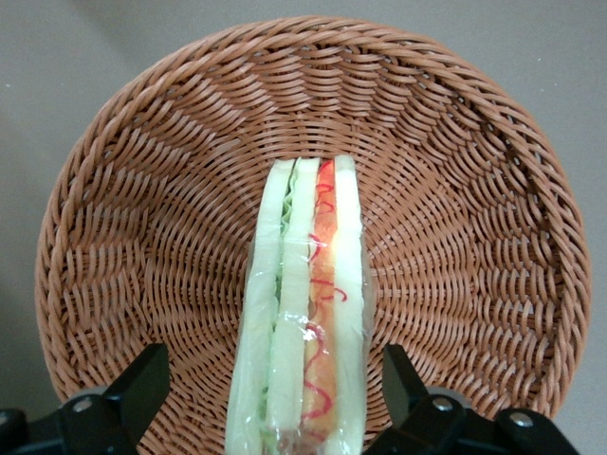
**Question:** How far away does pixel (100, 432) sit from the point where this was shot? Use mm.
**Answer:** 90

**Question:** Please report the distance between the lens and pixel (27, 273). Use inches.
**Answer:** 9.8

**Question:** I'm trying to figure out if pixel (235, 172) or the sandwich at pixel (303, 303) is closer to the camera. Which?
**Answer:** sandwich at pixel (303, 303)

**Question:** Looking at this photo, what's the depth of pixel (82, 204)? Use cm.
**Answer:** 19.5

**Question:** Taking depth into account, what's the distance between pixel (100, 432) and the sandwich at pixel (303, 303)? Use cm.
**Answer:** 8.1

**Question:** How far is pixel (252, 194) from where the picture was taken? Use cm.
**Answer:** 22.9

